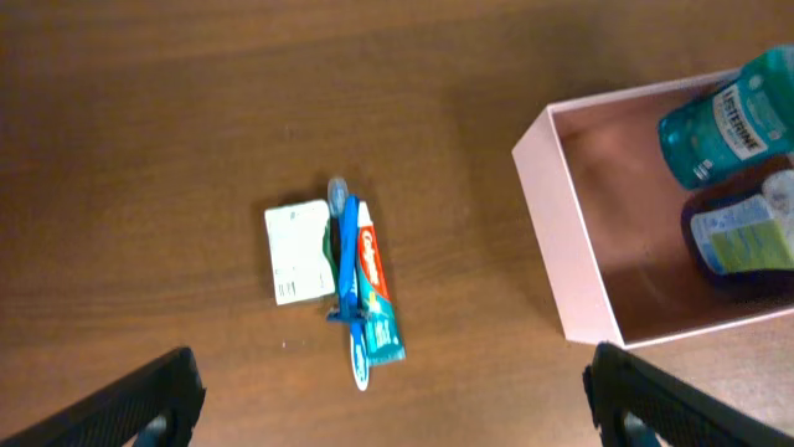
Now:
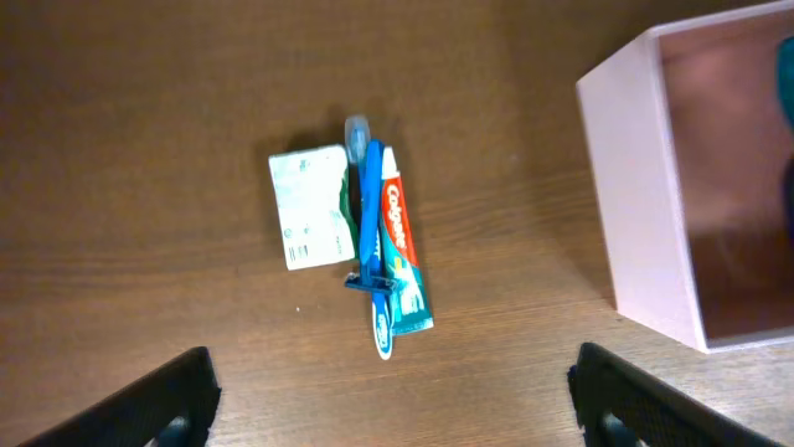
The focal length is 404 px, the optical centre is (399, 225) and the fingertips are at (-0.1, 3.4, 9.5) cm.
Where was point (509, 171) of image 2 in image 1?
[463, 221]
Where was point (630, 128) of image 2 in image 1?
[549, 179]
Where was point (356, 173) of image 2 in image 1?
[337, 222]
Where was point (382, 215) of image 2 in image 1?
[358, 256]
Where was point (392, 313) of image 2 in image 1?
[368, 344]
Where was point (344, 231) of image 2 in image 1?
[326, 270]
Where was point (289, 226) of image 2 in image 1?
[279, 267]
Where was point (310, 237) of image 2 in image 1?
[297, 274]
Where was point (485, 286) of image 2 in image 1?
[449, 319]
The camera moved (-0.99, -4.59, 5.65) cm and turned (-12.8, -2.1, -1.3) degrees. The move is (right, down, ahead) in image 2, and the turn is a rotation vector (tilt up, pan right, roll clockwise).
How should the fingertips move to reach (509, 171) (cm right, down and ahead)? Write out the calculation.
Match in image 1: (463, 221)
Lens distortion: small
Corrected for the turn = (463, 221) rotated by (12.8, 2.1, 1.3) degrees = (481, 130)
Parallax in y = 130 − 171 = -41 px
Pixels from centre = 130 − 225 = -95 px
Depth = (focal length × move down − pixels from centre × move ahead) ÷ parallax = (404 × (-4.59) − (-95) × 5.65) ÷ (-41) = (-1854.36 − (-536.75)) ÷ (-41) = -1317.61 ÷ (-41) = 32.1 cm
Right of the camera = (x − centre x) × depth ÷ focal length = (509 − 399) × 32.1 ÷ 404 = 8.7 cm
Down from the camera = (y − centre y) × depth ÷ focal length = (171 − 225) × 32.1 ÷ 404 = -4.3 cm
From the fingertips = (right, down, depth) − fingertips = (8.7, -4.3, 32.1) − (-0.1, 3.4, 9.5) = (8.8, -7.7, 22.6) cm
Would closing now pinch that exact spot? no
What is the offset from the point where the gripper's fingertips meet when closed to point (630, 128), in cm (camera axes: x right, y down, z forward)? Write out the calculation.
Match in image 1: (549, 179)
Lens distortion: small
Corrected for the turn = (549, 179) rotated by (12.8, 2.1, 1.3) degrees = (577, 86)
Parallax in x = 577 − 630 = -53 px
Pixels from centre = 577 − 399 = 178 px
Depth = (focal length × move right − pixels from centre × move ahead) ÷ parallax = (404 × (-0.99) − 178 × 5.65) ÷ (-53) = (-399.96 − 1005.7) ÷ (-53) = -1405.66 ÷ (-53) = 26.5 cm
Right of the camera ≈ 15.3 cm
Down from the camera ≈ -6.5 cm
From the fingertips = (right, down, depth) − fingertips = (15.3, -6.5, 26.5) − (-0.1, 3.4, 9.5) = (15.4, -9.9, 17.0) cm
Would closing now pinch that exact spot? no
